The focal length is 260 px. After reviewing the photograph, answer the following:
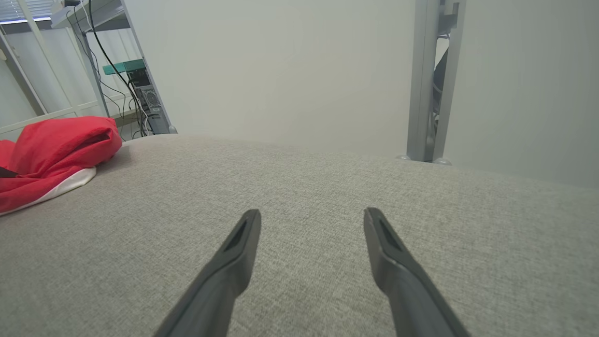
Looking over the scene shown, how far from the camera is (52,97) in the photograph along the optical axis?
6.393ft

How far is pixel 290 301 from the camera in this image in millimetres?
110

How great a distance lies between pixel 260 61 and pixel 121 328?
63.6cm

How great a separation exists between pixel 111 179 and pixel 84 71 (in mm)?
2451

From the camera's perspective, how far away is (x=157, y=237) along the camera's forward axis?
171 mm

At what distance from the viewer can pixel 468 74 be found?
16.33 inches

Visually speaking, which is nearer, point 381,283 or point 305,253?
point 381,283

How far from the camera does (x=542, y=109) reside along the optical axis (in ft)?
1.209

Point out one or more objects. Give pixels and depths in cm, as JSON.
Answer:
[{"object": "metal post", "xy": [425, 74], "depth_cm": 45.2}, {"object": "garment", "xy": [55, 142], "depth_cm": 29.0}]

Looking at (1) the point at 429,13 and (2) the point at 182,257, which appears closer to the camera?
(2) the point at 182,257

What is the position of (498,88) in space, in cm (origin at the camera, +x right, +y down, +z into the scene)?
(31.2, -12.5, 39.6)

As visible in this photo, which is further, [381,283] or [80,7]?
[80,7]

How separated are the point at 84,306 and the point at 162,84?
3.282ft

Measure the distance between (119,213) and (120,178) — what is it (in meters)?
0.094

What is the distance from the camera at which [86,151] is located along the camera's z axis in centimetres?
29.7

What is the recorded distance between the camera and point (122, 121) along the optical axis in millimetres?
2057

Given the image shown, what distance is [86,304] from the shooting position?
5.00 inches

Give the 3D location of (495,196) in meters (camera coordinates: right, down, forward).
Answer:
(0.139, 0.020, 0.173)
